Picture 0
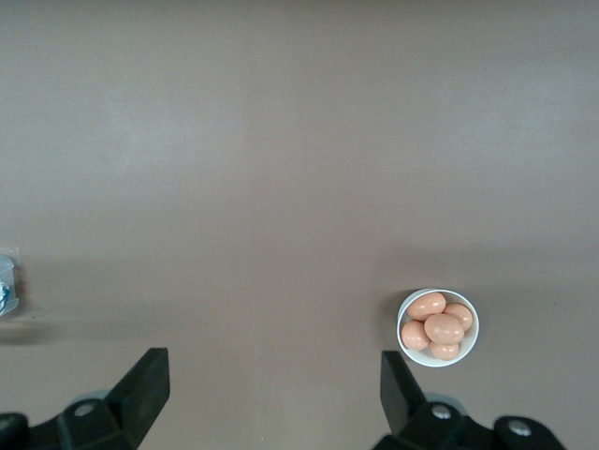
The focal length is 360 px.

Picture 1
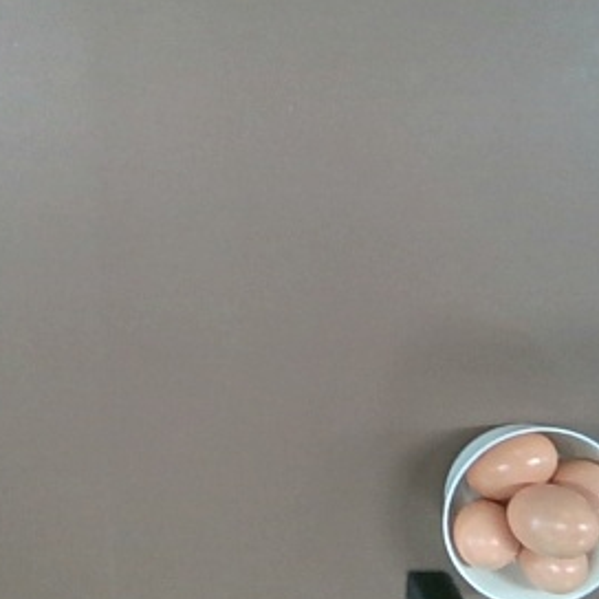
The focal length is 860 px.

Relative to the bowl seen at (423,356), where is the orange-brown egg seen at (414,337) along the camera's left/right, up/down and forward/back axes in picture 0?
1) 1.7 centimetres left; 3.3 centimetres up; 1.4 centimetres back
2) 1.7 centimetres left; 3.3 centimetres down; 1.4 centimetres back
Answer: 1
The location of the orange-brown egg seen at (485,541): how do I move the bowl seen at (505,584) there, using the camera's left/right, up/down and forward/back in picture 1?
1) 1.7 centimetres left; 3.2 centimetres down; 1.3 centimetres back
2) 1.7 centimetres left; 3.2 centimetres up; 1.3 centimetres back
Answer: 2
